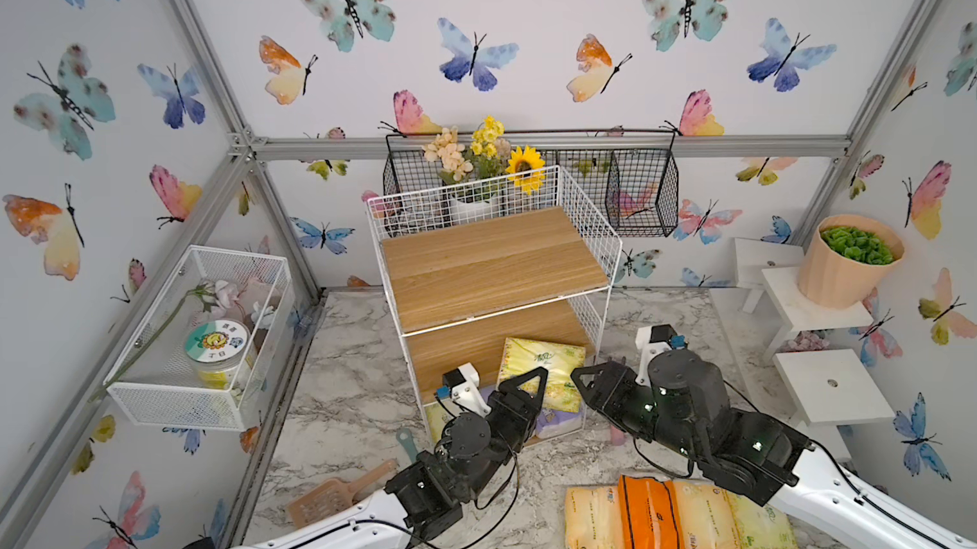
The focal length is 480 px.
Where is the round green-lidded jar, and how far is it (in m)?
(216, 347), 0.659 m
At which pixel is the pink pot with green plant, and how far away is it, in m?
(846, 260), 0.790 m
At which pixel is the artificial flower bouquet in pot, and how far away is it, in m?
(476, 166), 0.867 m
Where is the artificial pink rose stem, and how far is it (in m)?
(251, 300), 0.800 m
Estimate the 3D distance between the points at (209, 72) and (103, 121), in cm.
22.4
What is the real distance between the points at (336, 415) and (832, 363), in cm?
97.1
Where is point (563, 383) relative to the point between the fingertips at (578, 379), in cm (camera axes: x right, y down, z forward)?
-2.2, 0.4, -0.2
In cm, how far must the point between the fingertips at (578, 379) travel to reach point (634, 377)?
10.6
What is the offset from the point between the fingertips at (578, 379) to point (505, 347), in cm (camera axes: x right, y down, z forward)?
-10.7, -4.6, 3.8
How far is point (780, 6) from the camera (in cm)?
79.5
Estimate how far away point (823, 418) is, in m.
0.821
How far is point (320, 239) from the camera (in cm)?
114.9
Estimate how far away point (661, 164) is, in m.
0.958
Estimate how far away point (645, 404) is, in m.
0.579
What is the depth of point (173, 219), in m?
0.801
